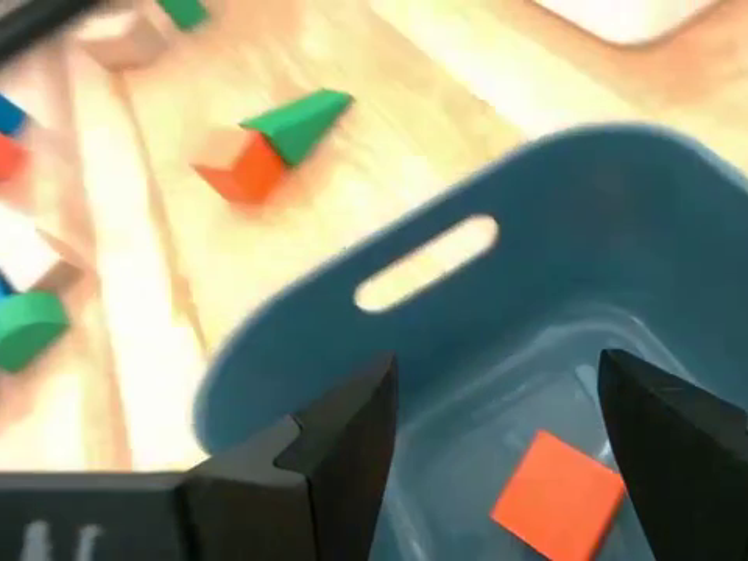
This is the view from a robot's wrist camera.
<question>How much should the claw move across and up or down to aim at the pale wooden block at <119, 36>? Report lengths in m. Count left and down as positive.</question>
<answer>[+0.270, -0.099]</answer>
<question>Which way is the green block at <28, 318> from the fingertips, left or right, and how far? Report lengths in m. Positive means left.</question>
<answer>+0.235</answer>
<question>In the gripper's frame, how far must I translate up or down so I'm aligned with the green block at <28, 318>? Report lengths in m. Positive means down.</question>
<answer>+0.056</answer>
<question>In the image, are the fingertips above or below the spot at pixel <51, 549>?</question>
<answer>above</answer>
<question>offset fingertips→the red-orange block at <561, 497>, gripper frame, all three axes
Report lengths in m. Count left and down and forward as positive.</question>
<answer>[-0.022, +0.053, +0.018]</answer>
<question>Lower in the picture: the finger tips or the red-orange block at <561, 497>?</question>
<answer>the red-orange block at <561, 497></answer>
